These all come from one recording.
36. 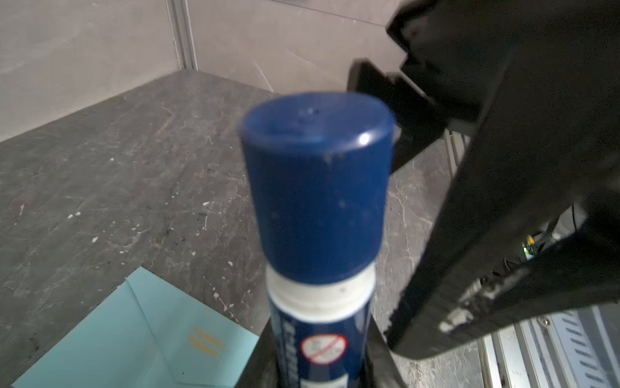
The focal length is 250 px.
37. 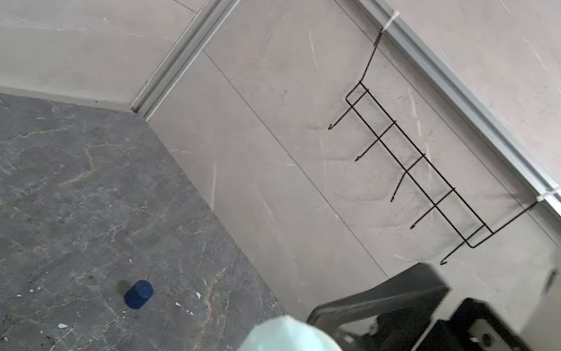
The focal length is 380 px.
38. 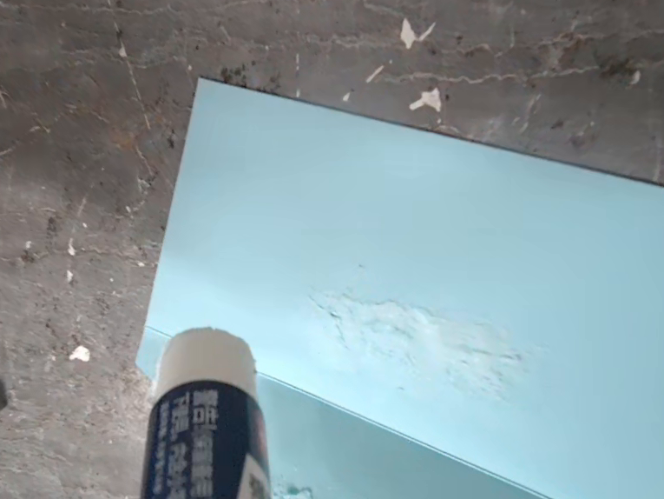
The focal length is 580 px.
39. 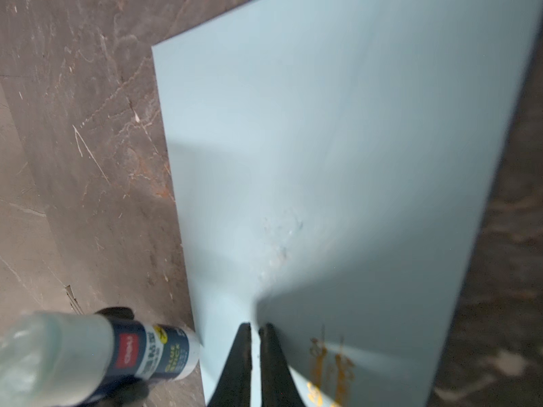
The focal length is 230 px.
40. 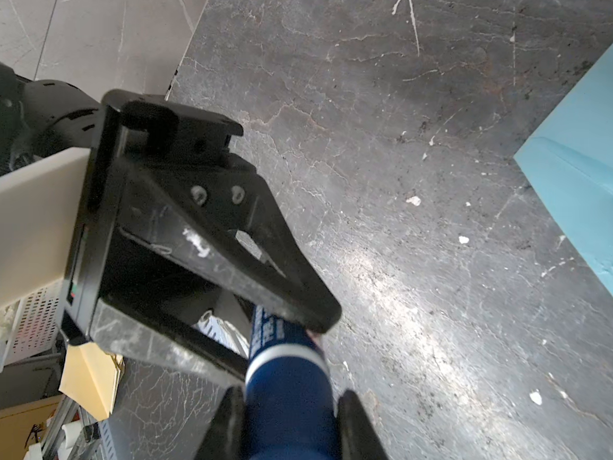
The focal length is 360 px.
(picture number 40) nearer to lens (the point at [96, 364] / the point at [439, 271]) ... the point at [439, 271]
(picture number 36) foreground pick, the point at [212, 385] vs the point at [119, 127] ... the point at [212, 385]
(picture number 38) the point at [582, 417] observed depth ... 230 mm
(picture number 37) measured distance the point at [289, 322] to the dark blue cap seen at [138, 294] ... 443 mm
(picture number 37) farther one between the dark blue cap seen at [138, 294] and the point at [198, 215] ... the point at [198, 215]
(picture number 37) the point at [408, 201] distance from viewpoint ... 693 mm
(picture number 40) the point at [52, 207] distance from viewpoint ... 120 mm
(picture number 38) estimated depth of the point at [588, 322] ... 227 mm
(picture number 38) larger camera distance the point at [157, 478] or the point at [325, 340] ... the point at [325, 340]
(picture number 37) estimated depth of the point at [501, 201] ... 634 mm
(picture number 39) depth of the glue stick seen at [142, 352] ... 101 mm
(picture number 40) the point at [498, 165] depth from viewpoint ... 282 mm
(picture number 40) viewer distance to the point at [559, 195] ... 249 mm
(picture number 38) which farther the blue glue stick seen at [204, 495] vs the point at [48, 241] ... the point at [48, 241]
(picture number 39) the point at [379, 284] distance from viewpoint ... 62 mm
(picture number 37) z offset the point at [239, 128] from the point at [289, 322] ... 738 mm
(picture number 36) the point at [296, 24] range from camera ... 594 mm
